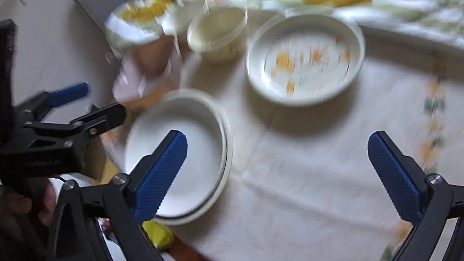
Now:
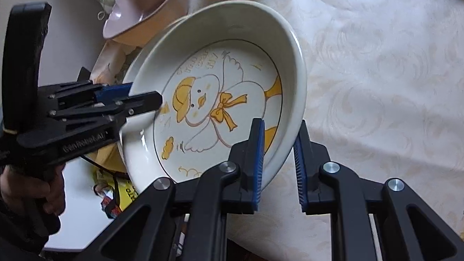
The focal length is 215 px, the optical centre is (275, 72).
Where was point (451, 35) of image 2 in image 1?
[388, 110]
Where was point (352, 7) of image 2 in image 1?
[300, 90]
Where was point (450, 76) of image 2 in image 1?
hidden
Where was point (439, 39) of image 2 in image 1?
[373, 115]
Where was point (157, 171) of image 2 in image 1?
hidden
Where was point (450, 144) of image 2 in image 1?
[368, 205]
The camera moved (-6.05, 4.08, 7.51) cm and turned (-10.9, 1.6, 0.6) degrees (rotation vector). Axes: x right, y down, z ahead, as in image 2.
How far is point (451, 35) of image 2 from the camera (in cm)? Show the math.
In image 1: (388, 110)
Lens distortion: too large to triangulate
Depth ≈ 17.9 cm
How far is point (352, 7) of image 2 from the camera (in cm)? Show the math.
In image 1: (300, 90)
Lens distortion: too large to triangulate
Depth ≈ 22.2 cm
